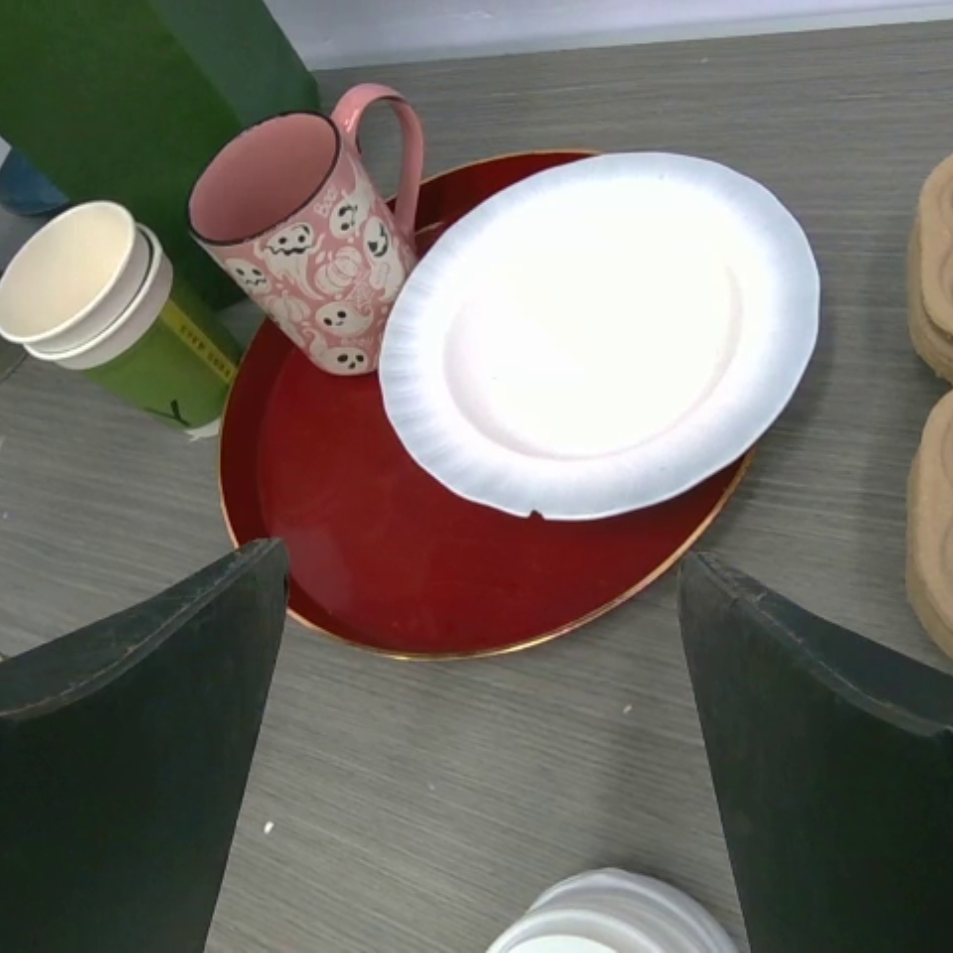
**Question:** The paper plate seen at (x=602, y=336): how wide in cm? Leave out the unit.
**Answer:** 20.3

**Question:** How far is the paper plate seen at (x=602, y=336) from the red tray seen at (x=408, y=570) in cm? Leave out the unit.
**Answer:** 15.1

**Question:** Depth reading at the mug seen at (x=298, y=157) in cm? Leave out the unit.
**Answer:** 38.9

